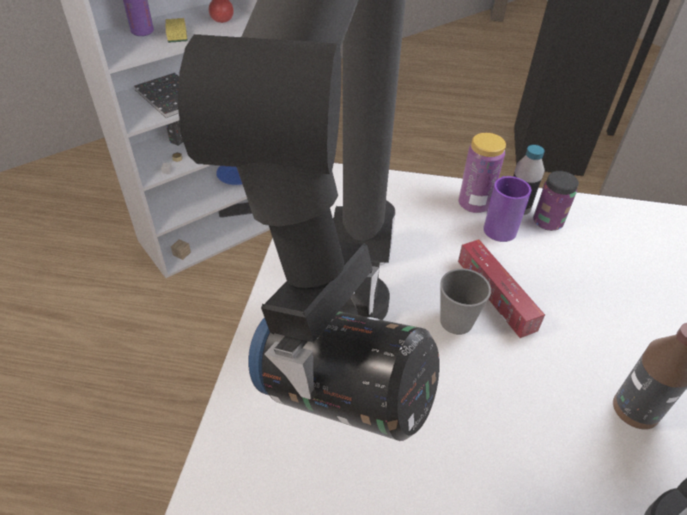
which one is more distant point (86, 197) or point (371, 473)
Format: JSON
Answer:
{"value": "point (86, 197)"}
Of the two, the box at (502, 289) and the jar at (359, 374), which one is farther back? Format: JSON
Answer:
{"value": "box"}
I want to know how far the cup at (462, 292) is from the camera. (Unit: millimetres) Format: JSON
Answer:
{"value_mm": 945}
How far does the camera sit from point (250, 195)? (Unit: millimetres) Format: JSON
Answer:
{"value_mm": 371}
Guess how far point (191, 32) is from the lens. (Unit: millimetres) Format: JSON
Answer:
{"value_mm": 1788}
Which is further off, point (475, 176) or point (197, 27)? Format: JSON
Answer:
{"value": "point (197, 27)"}
